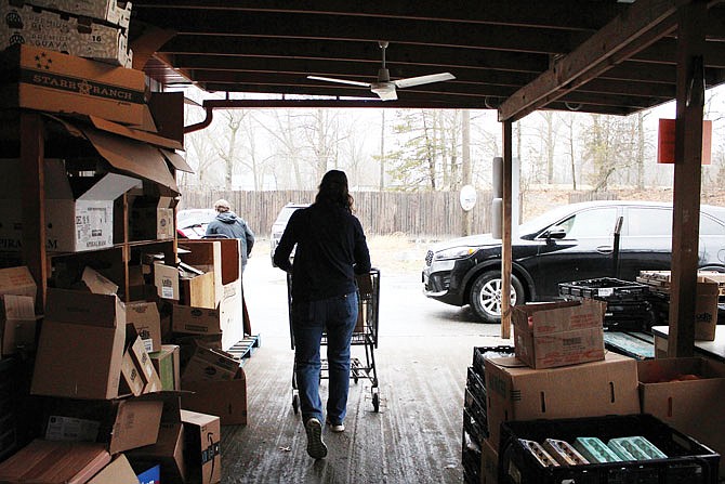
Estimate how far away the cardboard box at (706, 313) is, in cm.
333.8
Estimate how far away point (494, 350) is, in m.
3.260
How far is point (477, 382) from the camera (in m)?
3.130
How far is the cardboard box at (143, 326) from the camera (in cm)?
376.6
